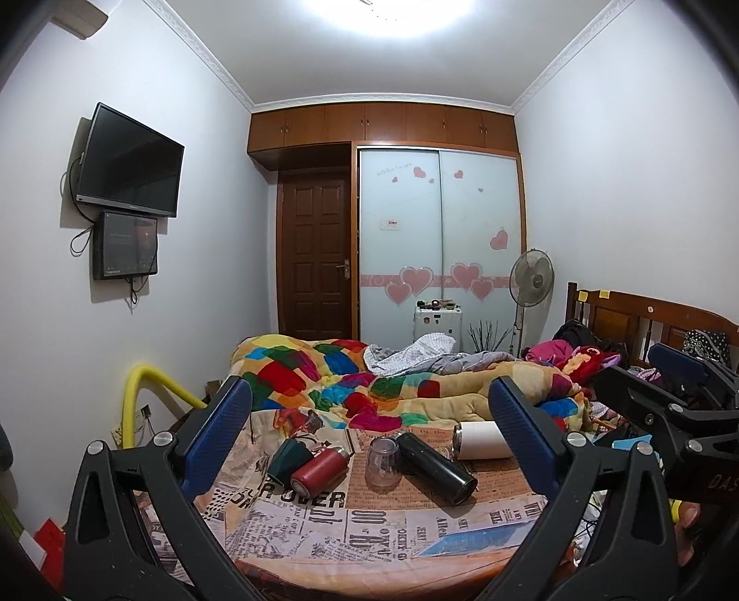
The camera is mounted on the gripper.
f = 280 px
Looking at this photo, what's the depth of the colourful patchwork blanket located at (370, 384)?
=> 41.9 in from the camera.
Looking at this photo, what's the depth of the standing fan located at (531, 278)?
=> 71.2 in from the camera.
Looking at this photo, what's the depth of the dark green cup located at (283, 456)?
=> 18.3 in from the camera.
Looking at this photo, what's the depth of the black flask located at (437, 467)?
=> 17.1 in from the camera.
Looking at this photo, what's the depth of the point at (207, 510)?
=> 15.7 in from the camera.
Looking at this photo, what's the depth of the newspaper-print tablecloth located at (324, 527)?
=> 13.9 in from the camera.
